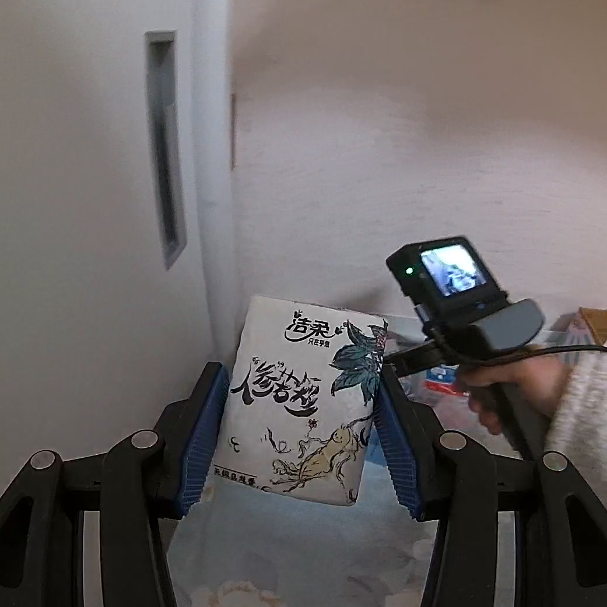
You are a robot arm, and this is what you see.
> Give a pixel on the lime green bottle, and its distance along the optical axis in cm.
I can't answer that: there isn't a lime green bottle in the photo.
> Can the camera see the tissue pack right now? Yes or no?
Yes.
